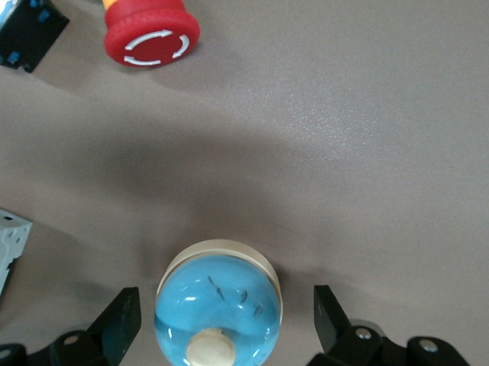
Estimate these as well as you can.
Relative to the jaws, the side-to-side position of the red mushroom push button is 1.0 in to the left.
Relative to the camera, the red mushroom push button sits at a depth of 4.3 in.
